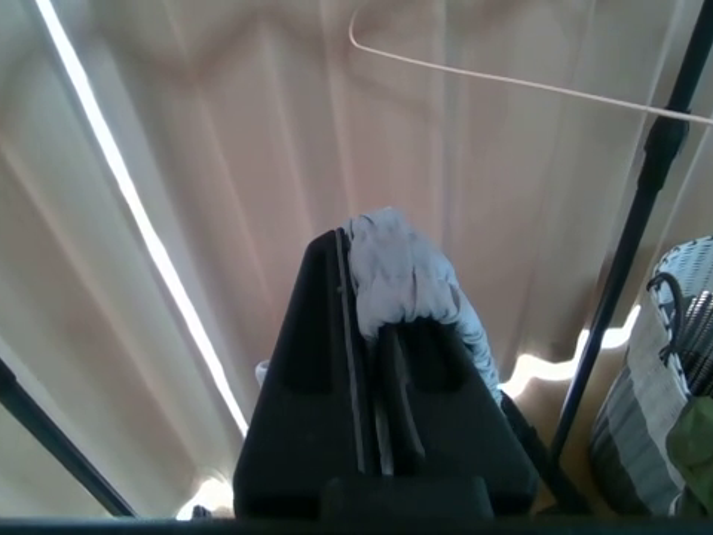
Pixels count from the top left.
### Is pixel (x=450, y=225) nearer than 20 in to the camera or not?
No

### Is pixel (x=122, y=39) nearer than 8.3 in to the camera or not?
No

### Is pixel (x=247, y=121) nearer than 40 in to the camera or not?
Yes

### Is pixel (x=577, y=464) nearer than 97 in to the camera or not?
Yes

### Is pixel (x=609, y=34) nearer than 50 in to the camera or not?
Yes

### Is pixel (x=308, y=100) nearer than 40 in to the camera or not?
Yes

